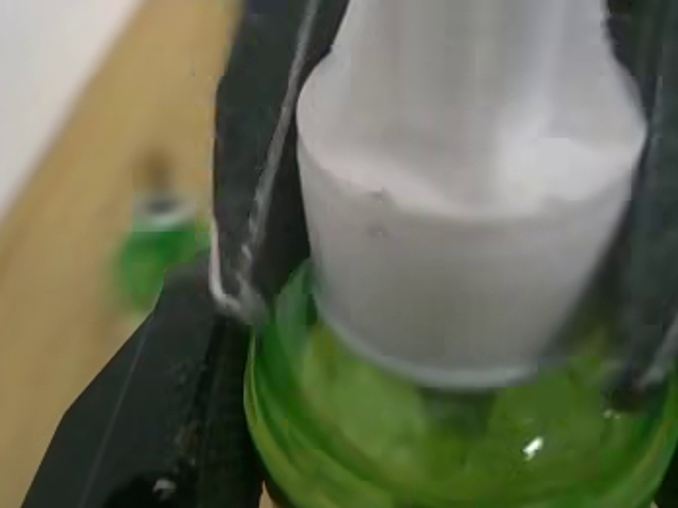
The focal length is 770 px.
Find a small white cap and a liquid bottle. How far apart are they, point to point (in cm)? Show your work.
Small white cap: pixel (470, 117), depth ≈ 5.4 cm
Liquid bottle: pixel (462, 491), depth ≈ 6.1 cm
Offset across the image ≈ 2.9 cm
Depth offset = 6.1 - 5.4 = 0.7 cm
Distance = sqrt(offset across the image^2 + depth offset^2) = sqrt(2.9^2 + 0.7^2) = 3.0 cm
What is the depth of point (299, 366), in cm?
6.6
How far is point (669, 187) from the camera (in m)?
0.064
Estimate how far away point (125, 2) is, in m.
0.594
